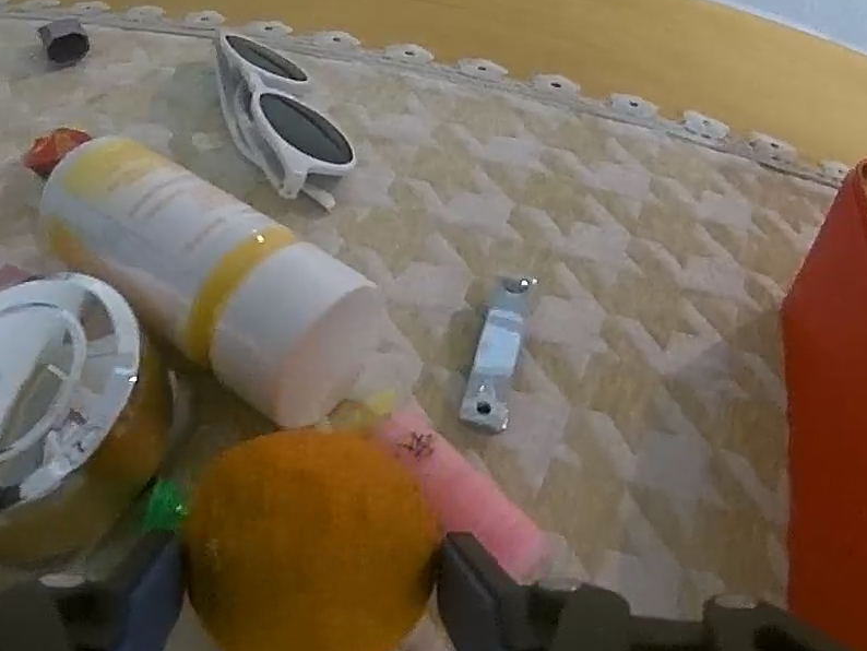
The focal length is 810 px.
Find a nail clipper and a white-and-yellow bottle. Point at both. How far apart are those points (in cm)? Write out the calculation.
Nail clipper: pixel (497, 356), depth ≈ 22.8 cm
White-and-yellow bottle: pixel (202, 269), depth ≈ 20.2 cm
Difference in the image plane ≈ 8.3 cm
Depth difference = 22.8 − 20.2 = 2.6 cm
Distance = √(difference in the image plane² + depth difference²) = √(8.3² + 2.6²) = 8.7 cm
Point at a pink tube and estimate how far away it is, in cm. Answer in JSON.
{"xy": [475, 487], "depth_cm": 19.1}
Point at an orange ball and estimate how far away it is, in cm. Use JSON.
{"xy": [311, 553], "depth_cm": 12.6}
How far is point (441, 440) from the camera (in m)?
0.200
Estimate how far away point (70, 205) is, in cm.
22.5
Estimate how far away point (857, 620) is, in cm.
14.1
